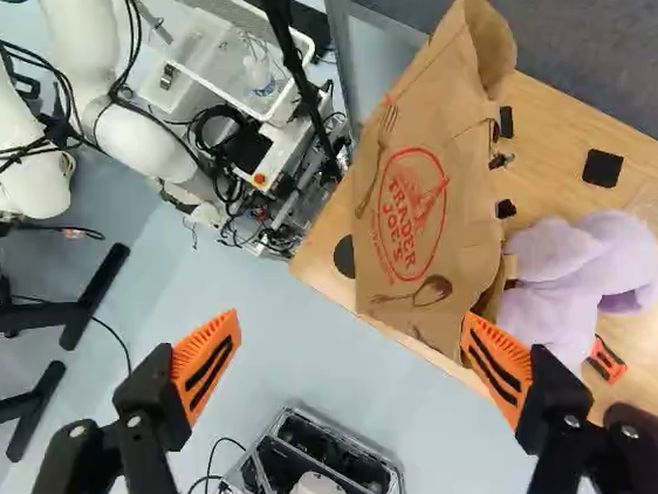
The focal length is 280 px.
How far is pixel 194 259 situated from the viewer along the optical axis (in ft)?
4.525

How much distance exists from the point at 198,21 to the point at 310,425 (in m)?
1.388

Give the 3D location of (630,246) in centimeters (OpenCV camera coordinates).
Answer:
(38.7, -0.1, 32.8)

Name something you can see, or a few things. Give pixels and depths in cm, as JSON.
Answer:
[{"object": "bag", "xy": [423, 187], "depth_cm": 36.0}]

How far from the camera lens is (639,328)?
17.99 inches

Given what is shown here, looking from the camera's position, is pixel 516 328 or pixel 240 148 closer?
pixel 516 328

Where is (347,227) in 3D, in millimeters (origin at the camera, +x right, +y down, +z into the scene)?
(38, -40, 580)

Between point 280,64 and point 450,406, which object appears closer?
point 280,64

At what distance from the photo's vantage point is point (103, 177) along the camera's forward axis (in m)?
1.536

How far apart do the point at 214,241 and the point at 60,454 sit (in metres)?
1.351

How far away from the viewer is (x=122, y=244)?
4.751 feet

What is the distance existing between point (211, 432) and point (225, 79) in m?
1.377

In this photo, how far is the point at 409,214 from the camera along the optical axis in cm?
39.7

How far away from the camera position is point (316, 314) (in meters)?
1.235

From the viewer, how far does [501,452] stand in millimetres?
1023

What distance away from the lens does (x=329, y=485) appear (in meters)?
0.796

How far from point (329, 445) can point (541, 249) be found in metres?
1.061

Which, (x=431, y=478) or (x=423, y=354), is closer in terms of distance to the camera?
(x=423, y=354)
